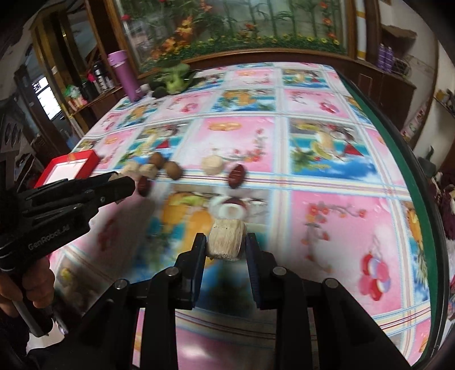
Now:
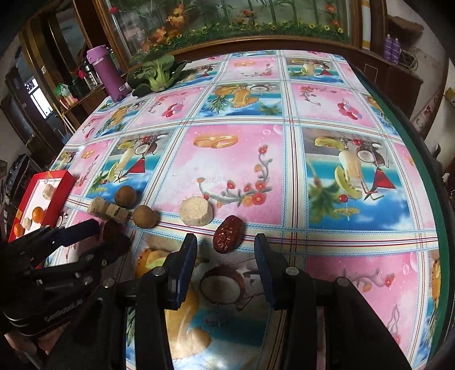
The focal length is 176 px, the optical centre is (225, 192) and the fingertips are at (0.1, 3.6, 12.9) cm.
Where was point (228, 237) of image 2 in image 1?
[237, 174]
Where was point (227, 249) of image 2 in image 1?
[236, 183]
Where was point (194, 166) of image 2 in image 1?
[209, 142]
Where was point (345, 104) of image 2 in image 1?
[326, 103]
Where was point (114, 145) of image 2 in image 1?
[138, 132]
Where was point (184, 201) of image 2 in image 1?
[205, 158]
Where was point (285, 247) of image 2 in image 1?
[275, 184]
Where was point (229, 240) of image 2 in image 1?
[238, 176]
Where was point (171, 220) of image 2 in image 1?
[193, 173]
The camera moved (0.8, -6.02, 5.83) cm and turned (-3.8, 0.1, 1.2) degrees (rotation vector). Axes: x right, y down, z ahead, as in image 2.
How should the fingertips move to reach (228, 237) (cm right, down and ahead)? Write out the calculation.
Match in image 1: (237, 174)
Lens distortion: small
Corrected for the turn = (237, 174) rotated by (3.8, -0.1, -1.2) degrees = (236, 162)
Shift in y = 162 − 237 = -75 px
Pixels from centre = 162 − 192 = -30 px
Depth = (focal length × move down − pixels from centre × move ahead) / shift = (176 × (-6.02) − (-30) × 5.83) / (-75) = (-1059.52 − (-174.9)) / (-75) = -884.62 / (-75) = 11.8 cm
Right of the camera = (x − centre x) × depth / focal length = (228 − 225) × 11.8 / 176 = 0.2 cm
Down from the camera = (y − centre y) × depth / focal length = (237 − 192) × 11.8 / 176 = 3.0 cm
Offset = (right, down, depth) − fingertips = (0.2, 3.0, 11.8) − (0.1, 3.6, 12.9) = (0.1, -0.6, -1.1) cm
Between the fingers? yes
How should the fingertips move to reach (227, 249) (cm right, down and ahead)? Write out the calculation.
Match in image 1: (236, 183)
Lens distortion: small
Corrected for the turn = (236, 183) rotated by (3.8, -0.1, -1.2) degrees = (235, 171)
Shift in y = 171 − 249 = -78 px
Pixels from centre = 171 − 192 = -21 px
Depth = (focal length × move down − pixels from centre × move ahead) / shift = (176 × (-6.02) − (-21) × 5.83) / (-78) = (-1059.52 − (-122.43)) / (-78) = -937.09 / (-78) = 12.0 cm
Right of the camera ≈ 0.2 cm
Down from the camera ≈ 4.1 cm
Offset = (right, down, depth) − fingertips = (0.2, 4.1, 12.0) − (0.1, 3.6, 12.9) = (0.1, 0.5, -0.9) cm
Between the fingers? yes
